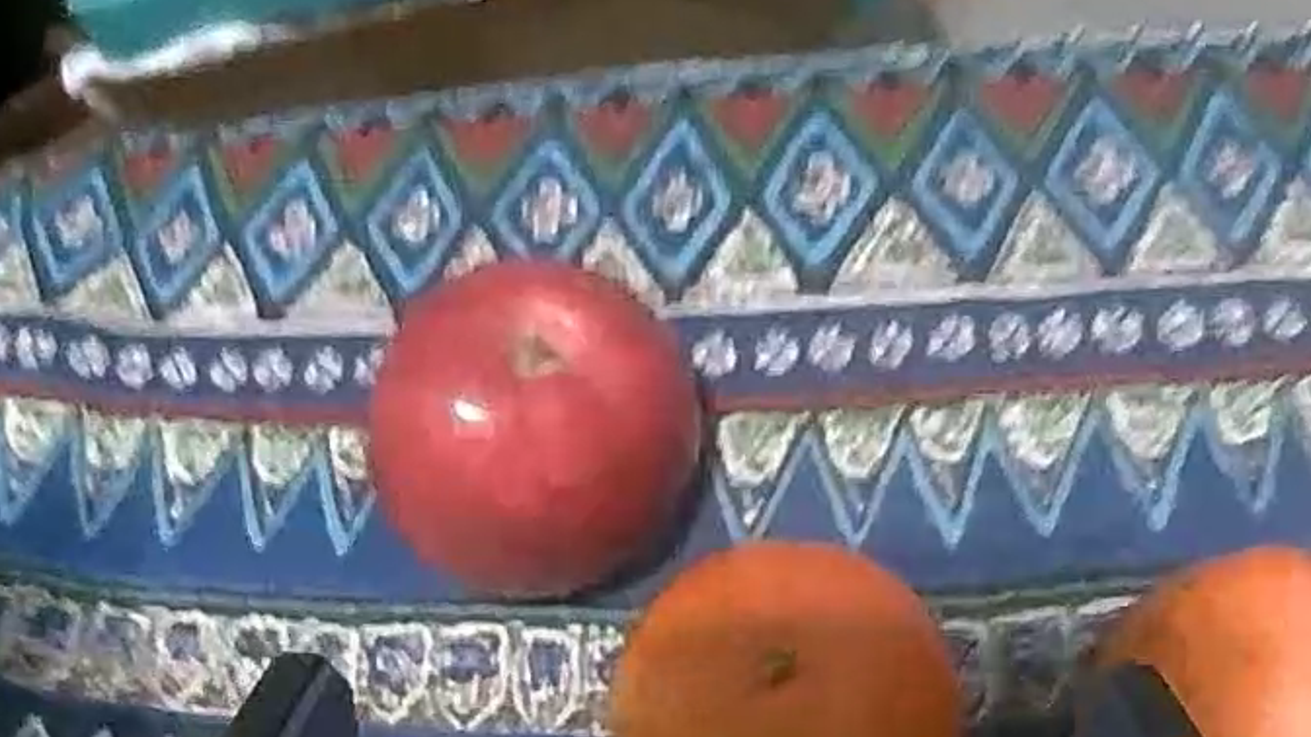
How wide is the apple seen at [539, 422], for grasping purposes (centimetres)?

roughly 7.0 cm

which one closer to camera, the tablecloth seen at [958, 324] or the apple seen at [539, 422]?

the apple

How far does the apple seen at [539, 422] sit from the tablecloth seen at [958, 324] (centimetres)?

roughly 11.2 cm

